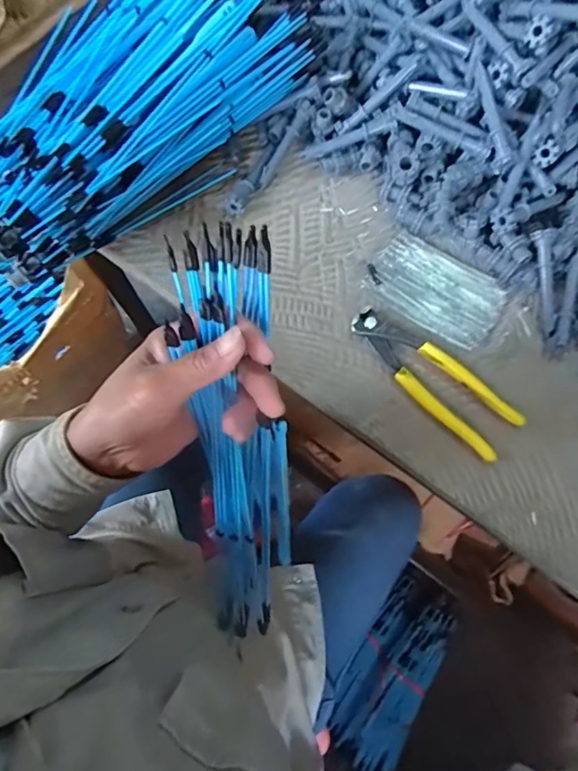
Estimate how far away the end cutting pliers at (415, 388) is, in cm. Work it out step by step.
Edges: (352, 331), (495, 452)
Physical size across the view: about 16.4 cm
Size in the image = sqrt((495 - 352)^2 + (452 - 331)^2) = 187 px
Focal length: about 480 px
Depth = focal length * physical size / size in the image = 480 * 16.4 / 187 = 42.1 cm
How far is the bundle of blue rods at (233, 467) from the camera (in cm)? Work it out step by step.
Edges: (204, 223), (241, 638)
Physical size across the view: about 28.9 cm
Size in the image = sqrt((241 - 204)^2 + (638 - 223)^2) = 417 px
Depth = focal length * physical size / size in the image = 480 * 28.9 / 417 = 33.3 cm
